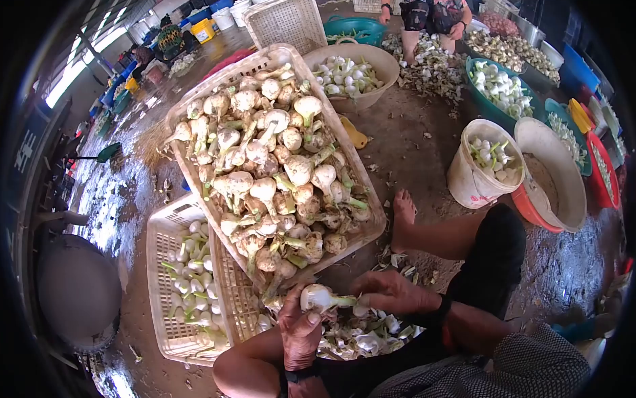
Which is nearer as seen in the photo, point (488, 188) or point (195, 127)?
point (195, 127)

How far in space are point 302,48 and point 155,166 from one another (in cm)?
135.8

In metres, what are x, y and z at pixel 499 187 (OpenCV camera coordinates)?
(0.550, -0.042, 0.449)

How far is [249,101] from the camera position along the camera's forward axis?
0.375 m

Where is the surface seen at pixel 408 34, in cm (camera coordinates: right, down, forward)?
(53.8, -101.0, 87.2)

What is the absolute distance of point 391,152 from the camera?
83.2cm

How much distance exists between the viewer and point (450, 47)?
2.907 feet

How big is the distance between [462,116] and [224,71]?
43.28 inches

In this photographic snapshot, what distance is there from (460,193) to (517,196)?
27.1 centimetres

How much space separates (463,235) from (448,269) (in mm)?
352

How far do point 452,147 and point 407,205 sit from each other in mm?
422

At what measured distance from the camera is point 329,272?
68.8cm

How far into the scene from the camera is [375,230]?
487mm

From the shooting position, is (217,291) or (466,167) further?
(466,167)

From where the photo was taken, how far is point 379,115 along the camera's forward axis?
2.993ft

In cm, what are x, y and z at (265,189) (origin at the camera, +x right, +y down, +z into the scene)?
(-10.2, -1.8, 39.4)

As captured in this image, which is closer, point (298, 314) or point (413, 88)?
point (298, 314)

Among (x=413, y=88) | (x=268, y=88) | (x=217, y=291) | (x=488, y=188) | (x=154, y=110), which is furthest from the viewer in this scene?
(x=154, y=110)

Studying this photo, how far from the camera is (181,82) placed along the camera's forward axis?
1833mm

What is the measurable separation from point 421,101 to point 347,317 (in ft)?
3.465

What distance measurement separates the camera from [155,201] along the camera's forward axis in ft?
3.488

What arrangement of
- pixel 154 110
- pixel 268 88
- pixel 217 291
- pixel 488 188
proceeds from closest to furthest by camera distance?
pixel 268 88 → pixel 217 291 → pixel 488 188 → pixel 154 110

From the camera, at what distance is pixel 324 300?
27.8 centimetres
